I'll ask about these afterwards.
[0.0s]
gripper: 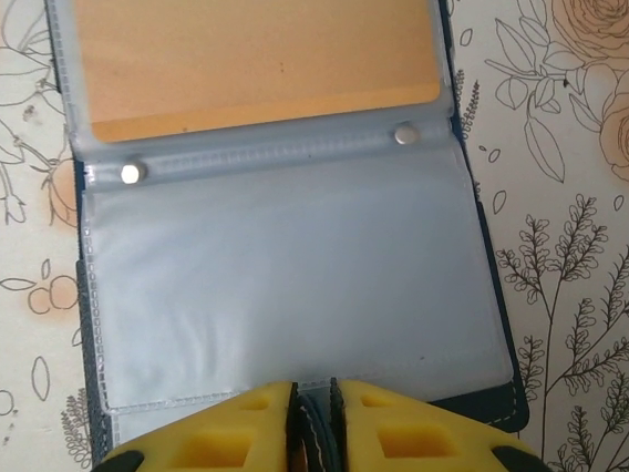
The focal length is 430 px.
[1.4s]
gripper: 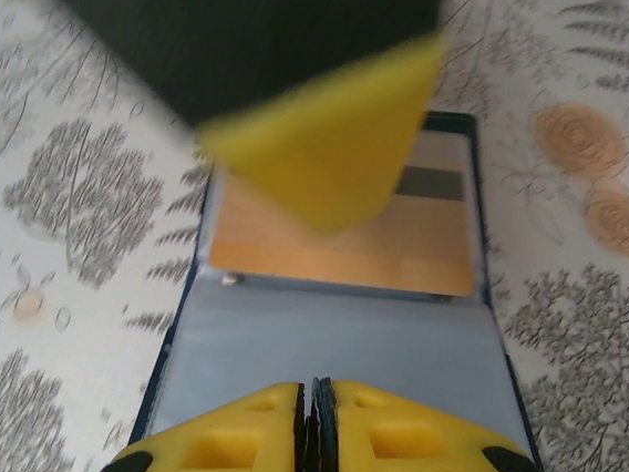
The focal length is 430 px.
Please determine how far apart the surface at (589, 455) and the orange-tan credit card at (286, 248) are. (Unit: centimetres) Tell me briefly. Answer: approx 11.3 cm
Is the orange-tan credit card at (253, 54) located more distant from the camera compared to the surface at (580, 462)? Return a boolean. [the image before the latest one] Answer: False
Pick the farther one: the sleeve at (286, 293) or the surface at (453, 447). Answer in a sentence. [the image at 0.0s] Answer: The sleeve at (286, 293) is further.
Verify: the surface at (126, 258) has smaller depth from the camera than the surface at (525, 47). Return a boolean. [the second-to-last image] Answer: True
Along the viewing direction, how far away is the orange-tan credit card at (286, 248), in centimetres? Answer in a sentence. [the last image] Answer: It's 15.0 cm away.
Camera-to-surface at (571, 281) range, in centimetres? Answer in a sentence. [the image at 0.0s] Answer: Its depth is about 12.5 cm.
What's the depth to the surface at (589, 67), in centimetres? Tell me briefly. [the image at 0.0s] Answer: 12.7 cm, roughly.
